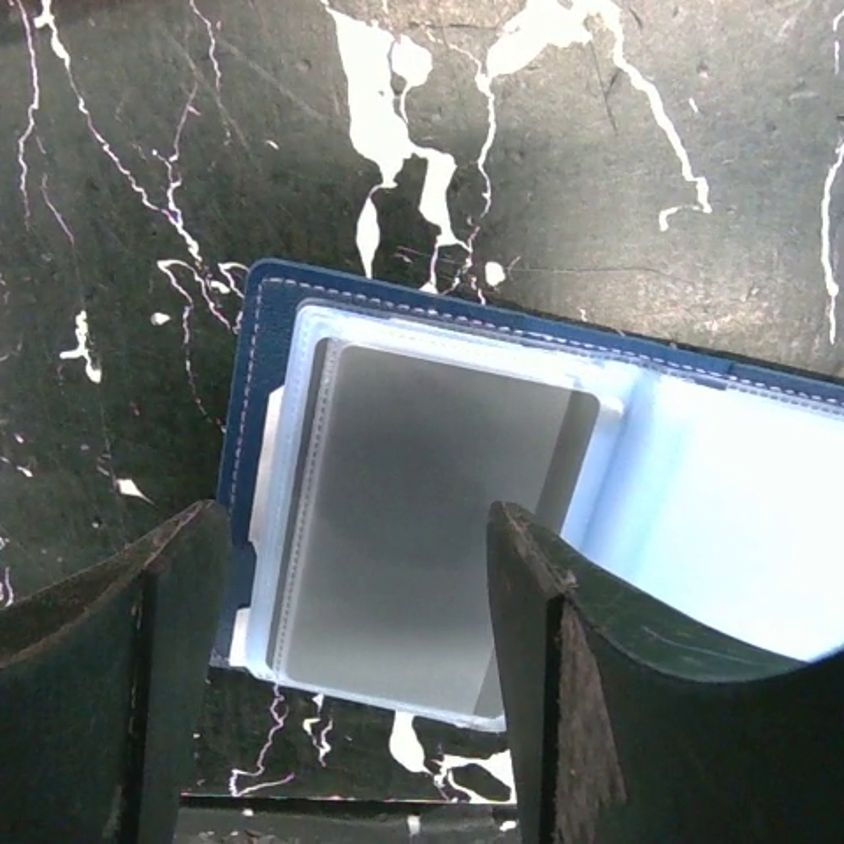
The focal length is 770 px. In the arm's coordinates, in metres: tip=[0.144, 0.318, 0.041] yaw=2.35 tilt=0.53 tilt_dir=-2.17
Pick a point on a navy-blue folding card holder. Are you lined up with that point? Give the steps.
Navy-blue folding card holder: pixel (760, 487)
Going straight down, the gripper lands at: (362, 486)
Offset right in the image ≈ 0.083 m
Offset up in the image ≈ 0.003 m
Image right, in the arm's axes = (cos(yaw), sin(yaw)) = (cos(2.35), sin(2.35)) = (-0.703, 0.711)
Image up, in the arm's axes = (-sin(yaw), cos(yaw)) = (-0.711, -0.703)
Move = offset right × image right + offset up × image up = 0.083 × (-0.703, 0.711) + 0.003 × (-0.711, -0.703) = (-0.060, 0.057) m
Target = tip + move = (0.144, 0.318) + (-0.060, 0.057) = (0.084, 0.375) m
Length of the move = √((-0.060)² + 0.057²) = 0.083 m
Lined up (within 0.02 m)? 0.083 ≥ 0.02, so no
